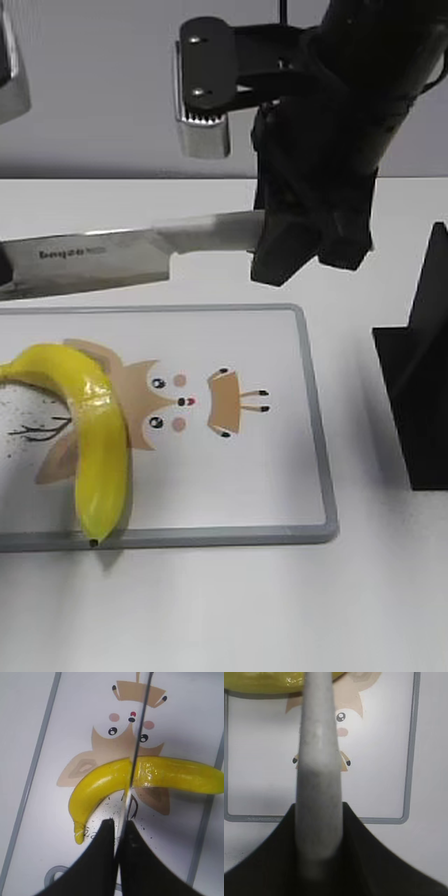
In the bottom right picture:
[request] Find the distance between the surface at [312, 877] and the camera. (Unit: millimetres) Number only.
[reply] 87
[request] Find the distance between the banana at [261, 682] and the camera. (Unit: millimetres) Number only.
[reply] 218
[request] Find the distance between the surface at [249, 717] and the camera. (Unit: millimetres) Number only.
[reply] 248
